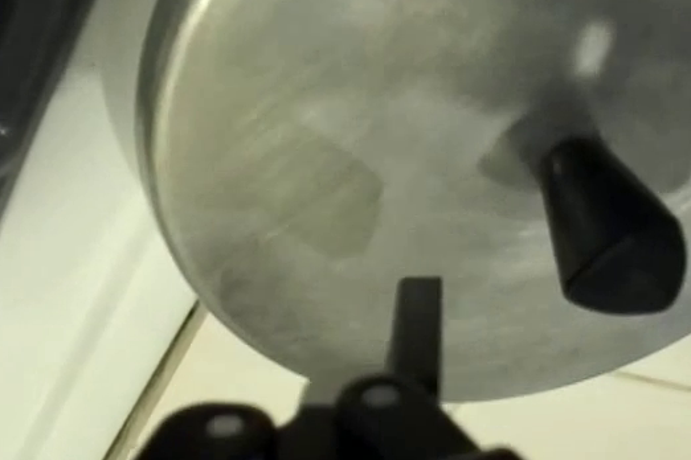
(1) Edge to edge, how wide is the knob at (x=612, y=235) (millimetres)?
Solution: 22
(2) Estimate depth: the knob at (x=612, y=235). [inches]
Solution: 6.5
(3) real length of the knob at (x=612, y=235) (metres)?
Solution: 0.035
